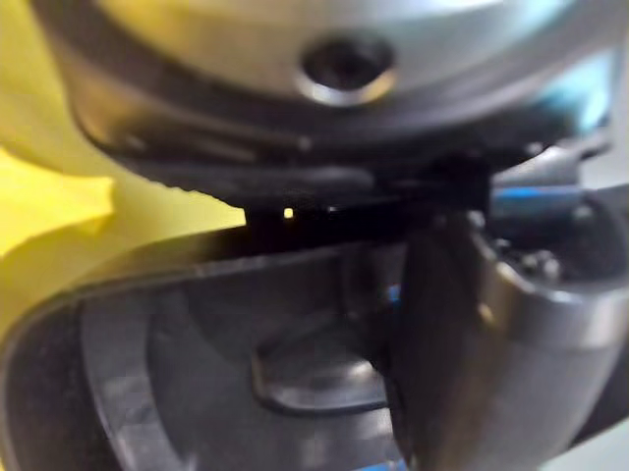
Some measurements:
is the spot at pixel (432, 433) closer than 7 in to the camera

Yes

is the spot at pixel (63, 90) closer than 2.1 in to the camera

No

is the spot at pixel (25, 306) closer than 10 in to the camera

Yes

is the spot at pixel (415, 22) closer than 1 in to the camera

No

